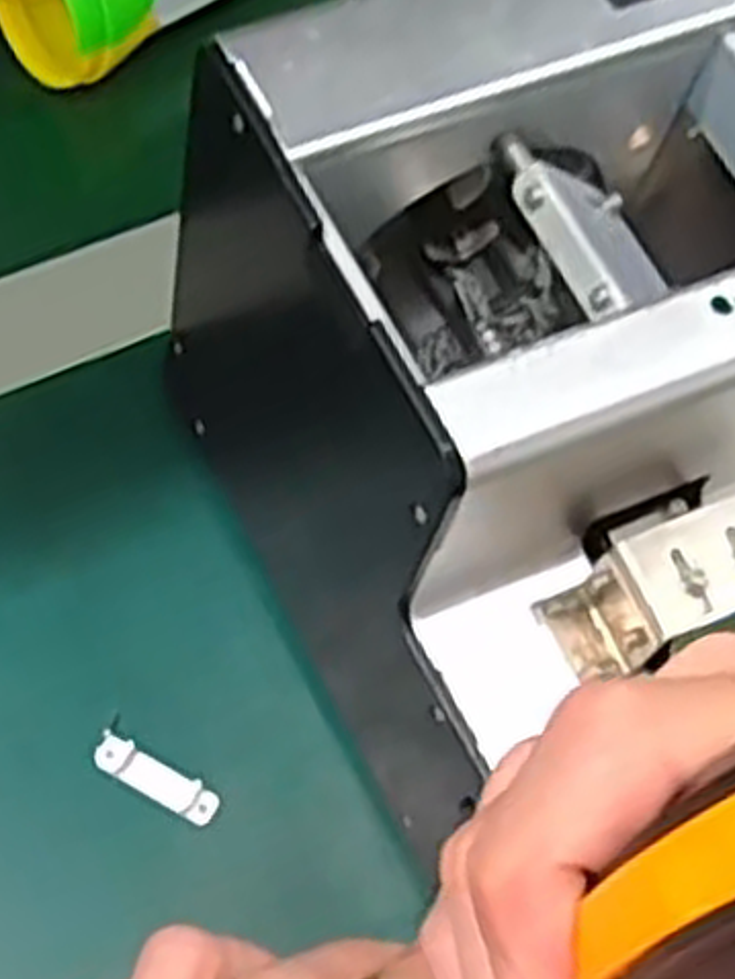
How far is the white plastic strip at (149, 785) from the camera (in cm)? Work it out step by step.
Endpoints: (97, 745), (217, 815)
Real size ≈ 3.9 cm
Size in the image = √((217 − 97)² + (815 − 745)²) = 139 px
Focal length ≈ 1430 px
Distance = focal length × real size / size in the image = 1430 × 3.9 / 139 = 40.1 cm
